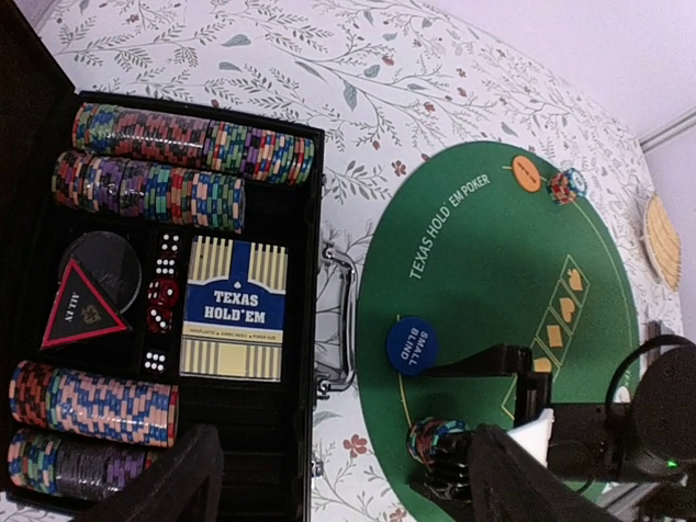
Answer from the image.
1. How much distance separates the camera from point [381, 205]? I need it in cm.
Roughly 32.9 centimetres.
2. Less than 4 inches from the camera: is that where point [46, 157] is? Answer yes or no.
no
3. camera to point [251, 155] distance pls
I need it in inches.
It's about 9.7 inches away.
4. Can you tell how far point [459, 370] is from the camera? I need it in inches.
About 10.0 inches from the camera.
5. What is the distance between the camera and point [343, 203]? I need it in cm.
Looks like 31.4 centimetres.
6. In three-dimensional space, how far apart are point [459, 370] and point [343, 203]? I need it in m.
Just about 0.164 metres.
